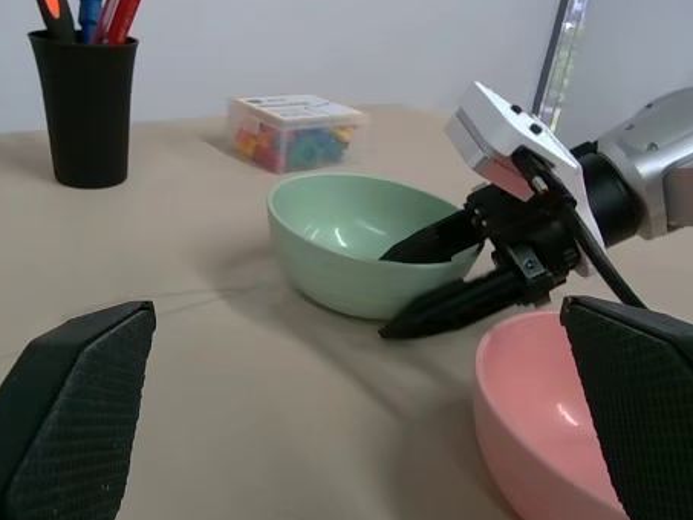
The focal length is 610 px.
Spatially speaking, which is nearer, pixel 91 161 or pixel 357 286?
pixel 357 286

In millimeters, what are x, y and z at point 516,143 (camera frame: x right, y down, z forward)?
(70, -49, 259)

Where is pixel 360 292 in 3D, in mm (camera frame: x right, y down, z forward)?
(7, 18, 330)

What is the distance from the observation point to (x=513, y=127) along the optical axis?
25.7 cm

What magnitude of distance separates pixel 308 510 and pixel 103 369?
179mm

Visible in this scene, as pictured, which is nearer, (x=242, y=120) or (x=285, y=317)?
(x=285, y=317)

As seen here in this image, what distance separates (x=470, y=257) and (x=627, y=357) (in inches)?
9.92

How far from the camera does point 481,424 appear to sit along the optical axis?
0.227 meters

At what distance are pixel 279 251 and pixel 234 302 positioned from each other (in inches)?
1.85

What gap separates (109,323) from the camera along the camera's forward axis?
0.084 metres

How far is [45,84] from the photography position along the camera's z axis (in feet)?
1.535

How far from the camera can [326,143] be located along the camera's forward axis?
630mm

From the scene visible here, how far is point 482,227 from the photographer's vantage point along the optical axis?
1.092 ft

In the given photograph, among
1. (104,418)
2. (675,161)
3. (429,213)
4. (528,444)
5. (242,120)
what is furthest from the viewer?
(242,120)

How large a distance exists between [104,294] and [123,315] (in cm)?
29.4

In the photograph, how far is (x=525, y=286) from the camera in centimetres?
30.4

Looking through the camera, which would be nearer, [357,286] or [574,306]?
[574,306]

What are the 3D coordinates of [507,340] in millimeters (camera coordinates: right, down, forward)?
(70, 36, 274)

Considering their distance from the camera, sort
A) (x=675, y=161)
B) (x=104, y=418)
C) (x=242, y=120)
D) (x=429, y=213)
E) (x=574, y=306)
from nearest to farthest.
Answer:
(x=104, y=418), (x=574, y=306), (x=675, y=161), (x=429, y=213), (x=242, y=120)

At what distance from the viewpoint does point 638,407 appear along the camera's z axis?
82 millimetres

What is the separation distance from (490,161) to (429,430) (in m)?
0.125

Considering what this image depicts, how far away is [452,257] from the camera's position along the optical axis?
35.4cm

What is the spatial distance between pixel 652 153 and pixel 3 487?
313mm
